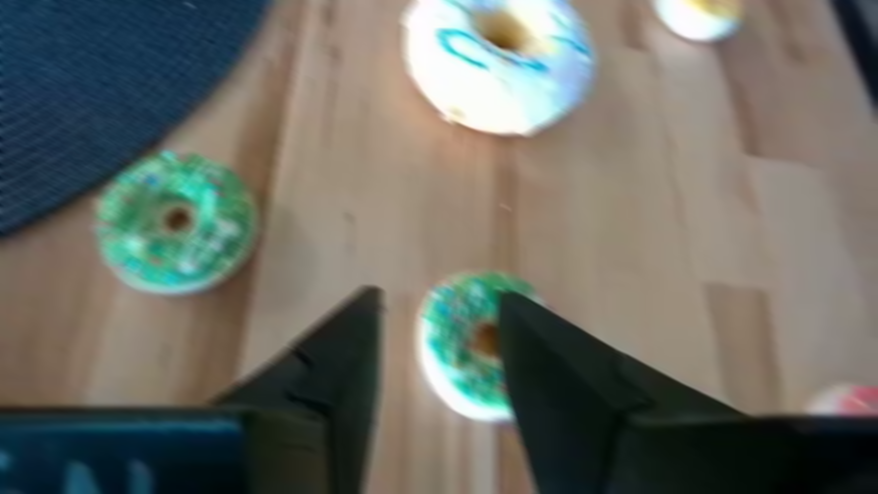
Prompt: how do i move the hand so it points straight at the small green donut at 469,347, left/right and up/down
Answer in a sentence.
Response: Slide 1.1 cm right and 3.4 cm down.

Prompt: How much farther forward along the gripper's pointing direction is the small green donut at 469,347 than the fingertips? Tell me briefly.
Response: Looks like 3.8 cm.

